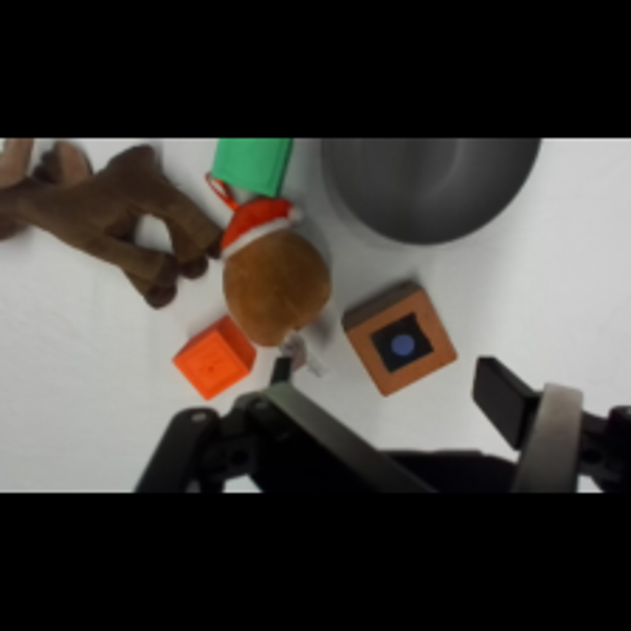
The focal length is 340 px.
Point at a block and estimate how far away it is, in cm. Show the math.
Pixel: (398, 336)
Opposite edges: (378, 297), (418, 378)
Span in the image = √((418 − 378)² + (378 − 297)²) = 90 px
Actual span ≈ 9.5 cm
Distance from the camera = focal length × actual span ÷ span in the image = 340 × 9.5 ÷ 90 = 35.9 cm
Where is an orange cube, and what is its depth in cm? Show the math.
Pixel: (215, 359)
Opposite edges: (200, 337), (235, 381)
Span in the image = √((235 − 200)² + (381 − 337)²) = 56 px
Actual span ≈ 5.6 cm
Distance from the camera = focal length × actual span ÷ span in the image = 340 × 5.6 ÷ 56 = 34.0 cm
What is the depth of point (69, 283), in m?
0.361
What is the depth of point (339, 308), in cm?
37.7
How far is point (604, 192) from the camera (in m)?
0.347
